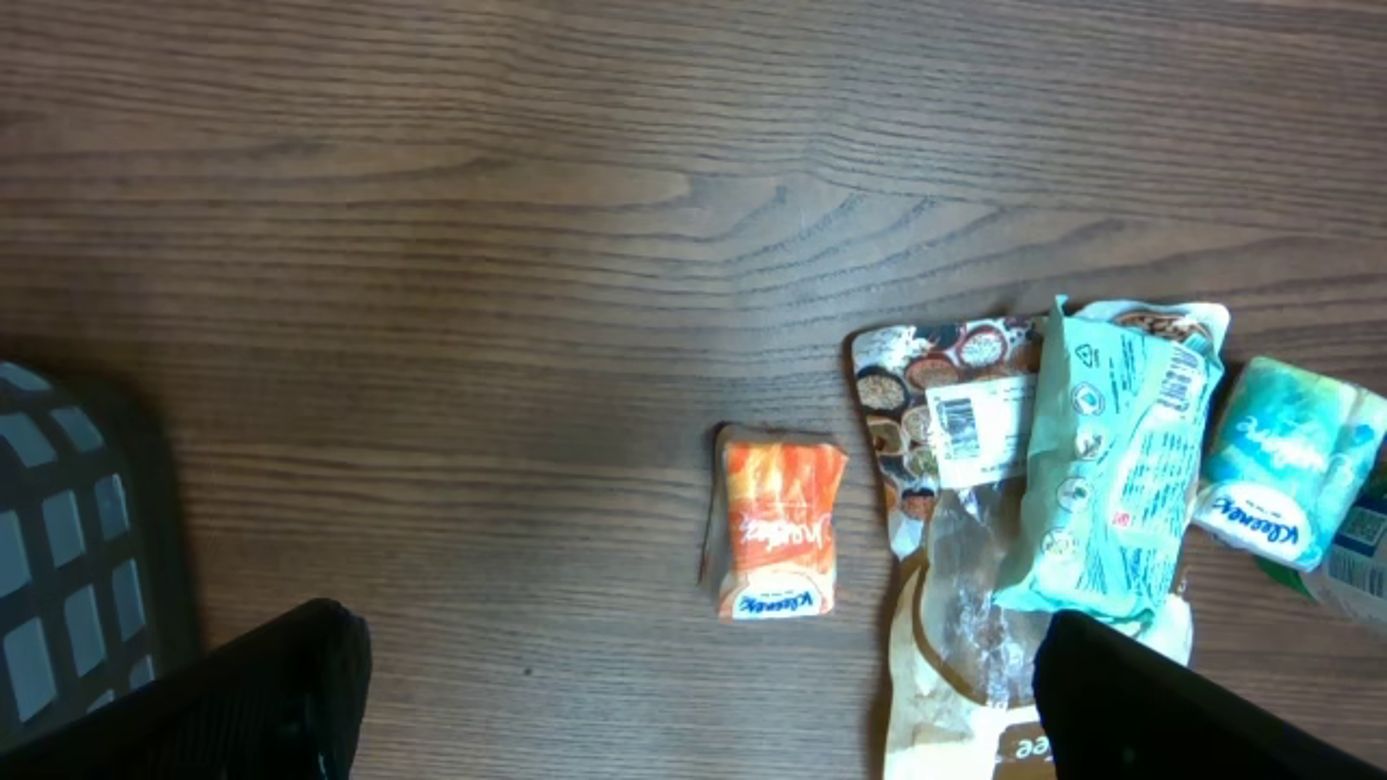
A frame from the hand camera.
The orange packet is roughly 51 mm across.
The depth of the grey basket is 212 mm.
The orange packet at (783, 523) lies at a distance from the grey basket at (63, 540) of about 235 mm.
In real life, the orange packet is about 75 mm long.
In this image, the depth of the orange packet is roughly 274 mm.
